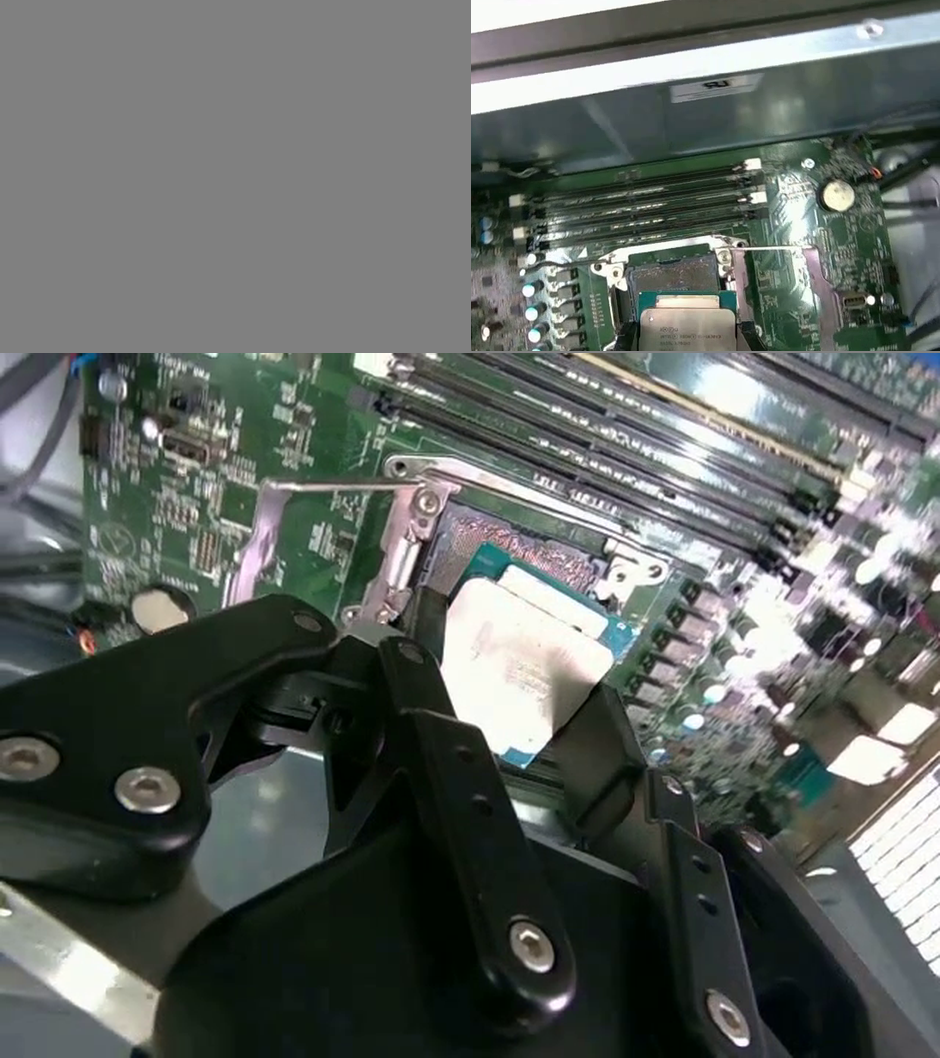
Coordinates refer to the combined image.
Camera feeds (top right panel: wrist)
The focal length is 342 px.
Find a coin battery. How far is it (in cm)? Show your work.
Pixel: (837, 196)
Edges: (819, 196), (855, 196)
Apparent size = 855 - 819 = 36 px
True size ≈ 2.3 cm
Depth = focal length * true size / apparent size = 342 * 2.3 / 36 = 21.8 cm
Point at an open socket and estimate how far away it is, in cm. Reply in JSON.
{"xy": [672, 269], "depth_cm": 21.9}
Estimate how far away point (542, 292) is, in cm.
22.3
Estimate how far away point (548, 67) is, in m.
0.077
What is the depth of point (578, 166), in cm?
21.8
